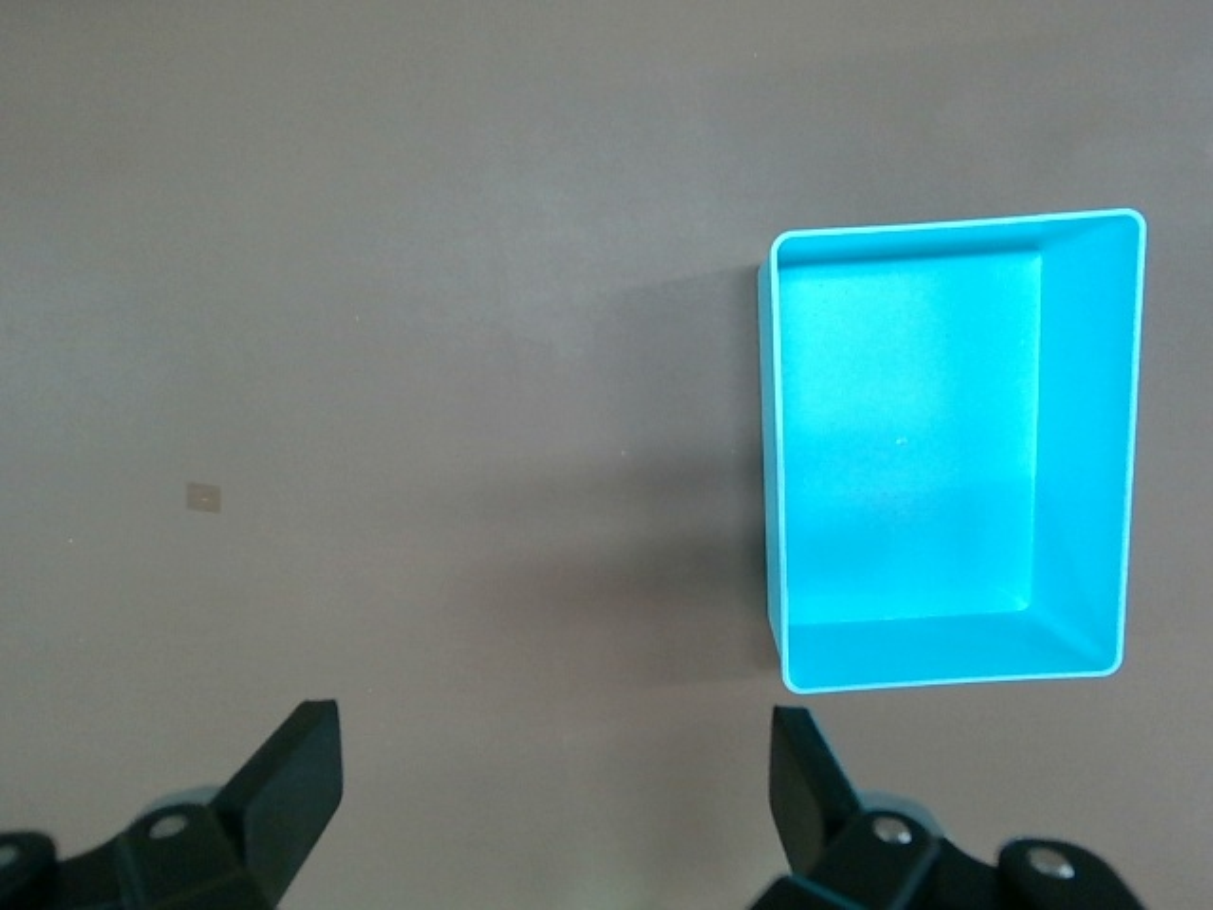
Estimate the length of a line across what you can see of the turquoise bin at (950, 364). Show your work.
Real size ≈ 31.1 cm
Opposite edges: (951, 223), (965, 682)
Size in the image = √((965 - 951)² + (682 - 223)²) = 459 px
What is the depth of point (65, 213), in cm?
57.2
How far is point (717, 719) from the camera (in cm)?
62.3
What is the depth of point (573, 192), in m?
0.557
